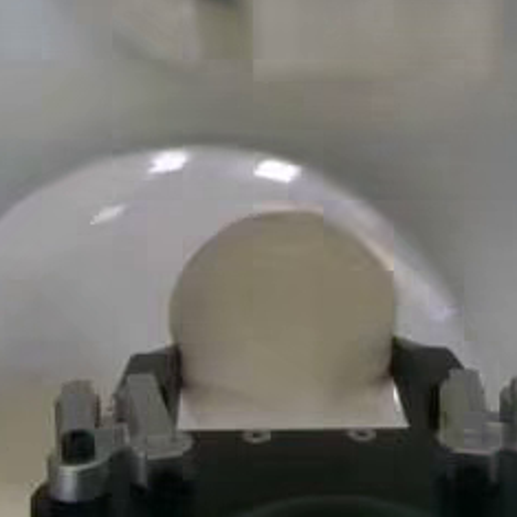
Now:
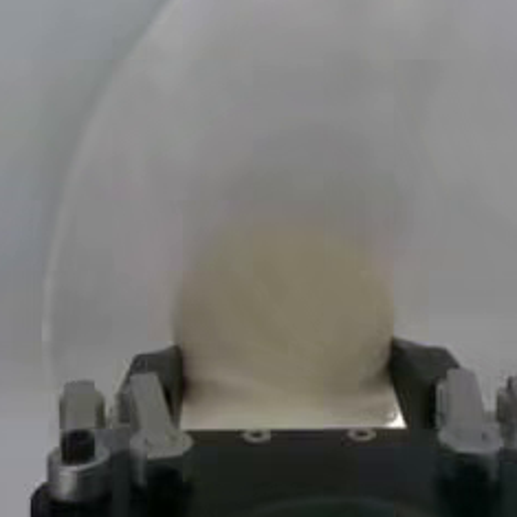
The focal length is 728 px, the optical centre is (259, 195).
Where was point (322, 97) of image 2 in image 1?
[56, 306]
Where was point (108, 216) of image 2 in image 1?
out of view
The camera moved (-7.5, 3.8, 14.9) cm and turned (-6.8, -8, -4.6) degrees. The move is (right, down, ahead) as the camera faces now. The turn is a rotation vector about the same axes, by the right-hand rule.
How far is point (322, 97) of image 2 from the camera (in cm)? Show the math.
In image 1: (56, 306)
Lens distortion: small
Without the rotation = (56, 306) rotated by (6.8, 8, 4.6) degrees = (159, 205)
Disparity in x = 159 - 322 = -163 px
Pixels from centre = 159 - 259 = -100 px
Depth = (focal length · move right - pixels from centre · move ahead) / disparity = (728 · (-7.5) - (-100) · 14.9) / (-163) = (-5460 - (-1490)) / (-163) = -3970 / (-163) = 24.4 cm
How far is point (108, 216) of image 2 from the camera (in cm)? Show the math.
In image 1: out of view, so can't triangulate
Depth by eye ≈ 23.5 cm
